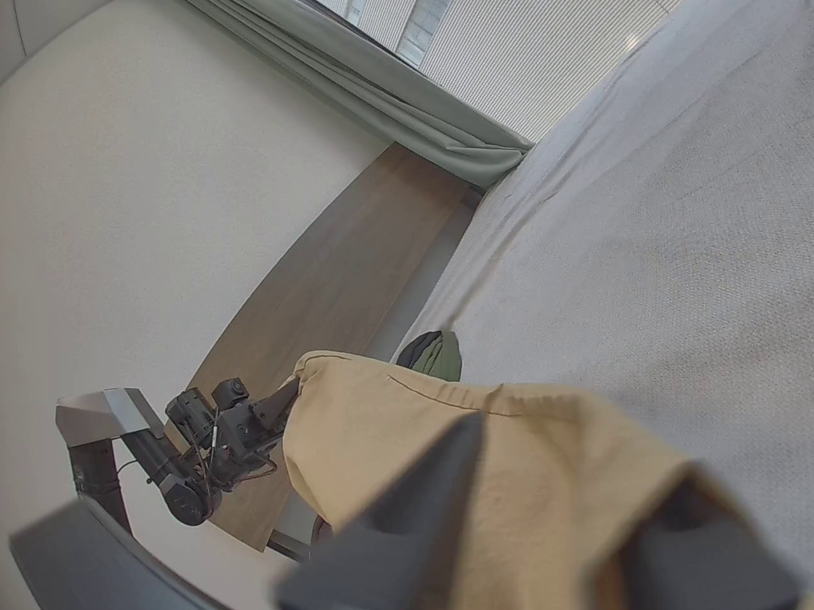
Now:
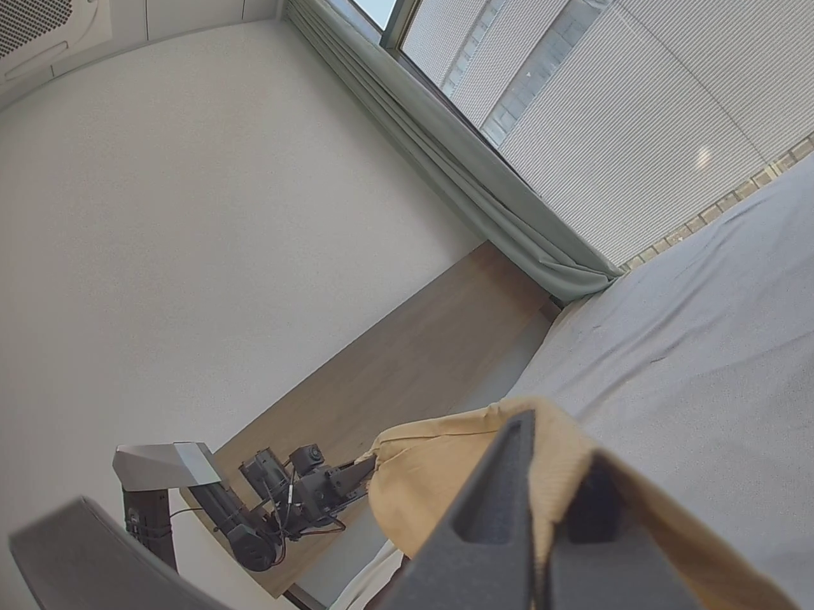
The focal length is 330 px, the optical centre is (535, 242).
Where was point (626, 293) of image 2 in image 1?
[535, 156]
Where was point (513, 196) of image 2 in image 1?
[407, 86]
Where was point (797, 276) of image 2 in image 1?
[683, 67]
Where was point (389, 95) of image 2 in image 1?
[264, 19]
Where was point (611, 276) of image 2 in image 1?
[525, 149]
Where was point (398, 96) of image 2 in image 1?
[272, 16]
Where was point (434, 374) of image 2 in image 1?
[359, 285]
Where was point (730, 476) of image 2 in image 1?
[606, 276]
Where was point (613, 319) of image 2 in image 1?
[522, 183]
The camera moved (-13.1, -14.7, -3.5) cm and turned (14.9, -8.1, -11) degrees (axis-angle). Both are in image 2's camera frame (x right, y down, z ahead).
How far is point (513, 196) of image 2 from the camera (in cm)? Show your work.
In image 1: (407, 86)
Lens distortion: too large to triangulate
Estimated depth ≈ 133.3 cm
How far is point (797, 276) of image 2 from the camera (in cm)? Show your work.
In image 1: (683, 67)
Lens distortion: too large to triangulate
Estimated depth ≈ 46.3 cm
